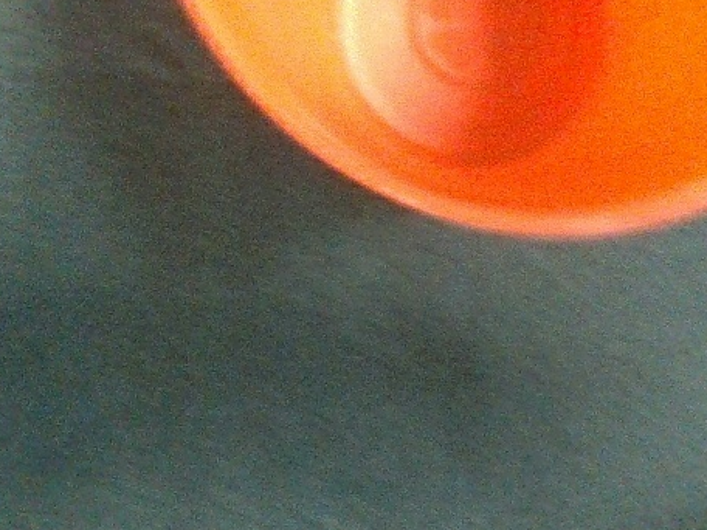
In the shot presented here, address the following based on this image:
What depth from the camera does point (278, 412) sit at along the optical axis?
17.7cm

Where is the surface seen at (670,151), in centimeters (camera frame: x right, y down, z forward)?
(3.8, -1.4, 11.2)

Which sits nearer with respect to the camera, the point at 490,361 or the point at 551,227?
the point at 551,227

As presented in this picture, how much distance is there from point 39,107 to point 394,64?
0.219 feet

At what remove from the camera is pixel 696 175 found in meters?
0.093

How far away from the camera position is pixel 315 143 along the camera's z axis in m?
0.091

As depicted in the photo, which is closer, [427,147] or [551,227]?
[551,227]

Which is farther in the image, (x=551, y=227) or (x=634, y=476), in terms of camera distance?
(x=634, y=476)

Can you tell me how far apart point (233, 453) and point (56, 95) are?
0.074 meters

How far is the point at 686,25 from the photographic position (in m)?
0.138

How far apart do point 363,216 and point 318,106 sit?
0.066 m

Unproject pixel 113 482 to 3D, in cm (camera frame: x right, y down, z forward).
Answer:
(-4.4, 4.0, 17.9)

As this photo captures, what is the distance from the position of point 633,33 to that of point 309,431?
0.092m

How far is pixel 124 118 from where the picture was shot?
177 millimetres

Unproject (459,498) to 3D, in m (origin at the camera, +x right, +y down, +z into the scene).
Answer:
(0.020, 0.043, 0.176)

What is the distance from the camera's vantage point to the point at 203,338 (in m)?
0.177

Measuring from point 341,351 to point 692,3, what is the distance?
0.278 ft

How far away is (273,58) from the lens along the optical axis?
106 millimetres

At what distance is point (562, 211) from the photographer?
0.304 feet

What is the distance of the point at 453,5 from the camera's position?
17.2 cm

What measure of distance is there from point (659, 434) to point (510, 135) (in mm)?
61
